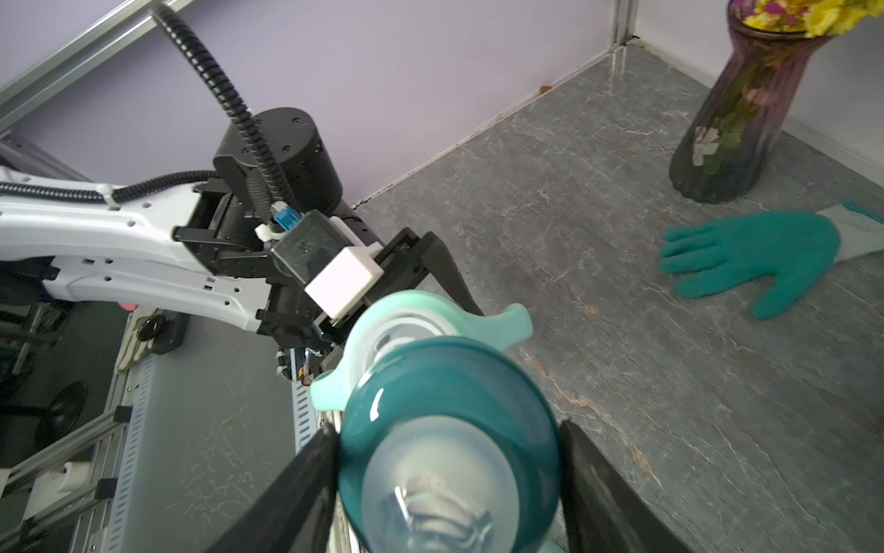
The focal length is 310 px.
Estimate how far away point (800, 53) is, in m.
0.279
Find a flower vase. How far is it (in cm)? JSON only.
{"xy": [735, 129], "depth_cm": 35.1}
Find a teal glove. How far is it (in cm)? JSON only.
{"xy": [787, 244], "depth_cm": 36.2}
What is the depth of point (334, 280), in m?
0.149
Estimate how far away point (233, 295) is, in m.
0.401
